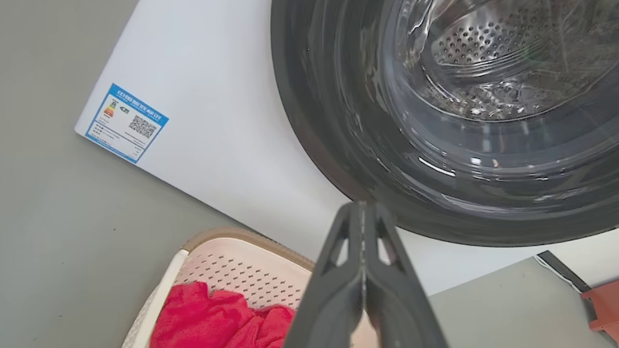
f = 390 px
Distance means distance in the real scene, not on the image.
Tell me how far it is between point (268, 338) and point (424, 204). Use a full sentence. Answer: Measured point to point, point (268, 338) and point (424, 204) are 22.3 centimetres apart.
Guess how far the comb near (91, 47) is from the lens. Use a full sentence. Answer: This image doesn't seem to have a comb in it.
Estimate, in the real 3D scene, the distance from point (495, 38) to point (325, 110). Use a full sentence. Answer: Going straight from point (495, 38) to point (325, 110) covers 17.3 centimetres.
distance point (613, 280) and the basket near (234, 272)
Use a full sentence. Answer: As the crow flies, point (613, 280) to the basket near (234, 272) is 124.7 centimetres.
